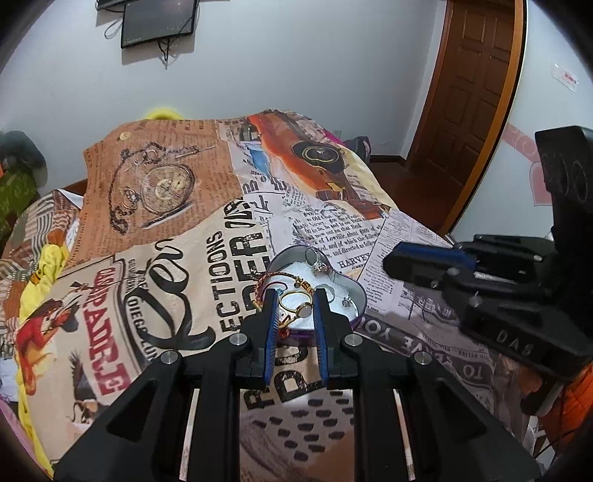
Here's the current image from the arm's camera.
* **point-to-point distance the surface at 209,110–the surface at 105,182:** 97 cm
* **depth difference (the surface at 179,318 farther than the surface at 353,383):** 13 cm
* **the surface at 252,310 or the surface at 105,182 farther away:** the surface at 105,182
* **greater camera distance (the surface at 396,83, the surface at 408,354):** the surface at 396,83
